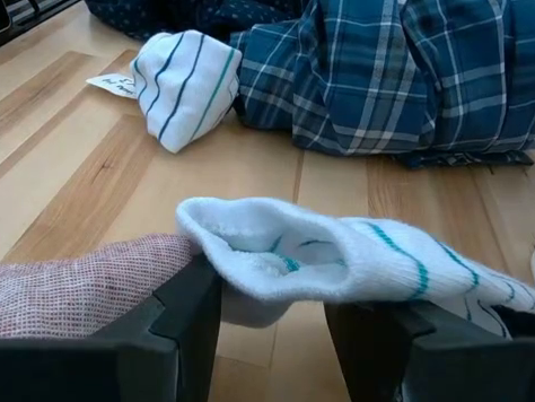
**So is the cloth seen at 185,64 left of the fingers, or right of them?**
left

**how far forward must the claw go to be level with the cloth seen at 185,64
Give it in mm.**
158mm

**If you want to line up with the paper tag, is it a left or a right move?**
left

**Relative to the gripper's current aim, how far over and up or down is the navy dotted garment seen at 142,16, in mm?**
left: 99mm, up: 101mm

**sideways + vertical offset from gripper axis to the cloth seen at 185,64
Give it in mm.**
left: 42mm, up: 56mm

